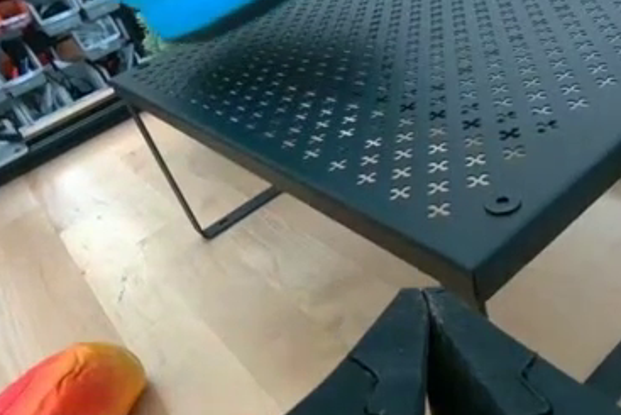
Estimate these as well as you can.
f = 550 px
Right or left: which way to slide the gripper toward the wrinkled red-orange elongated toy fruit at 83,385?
left

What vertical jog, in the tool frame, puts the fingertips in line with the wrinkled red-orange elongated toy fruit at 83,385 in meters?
0.116 metres down

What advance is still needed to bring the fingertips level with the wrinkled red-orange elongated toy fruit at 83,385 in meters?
roughly 0.125 metres

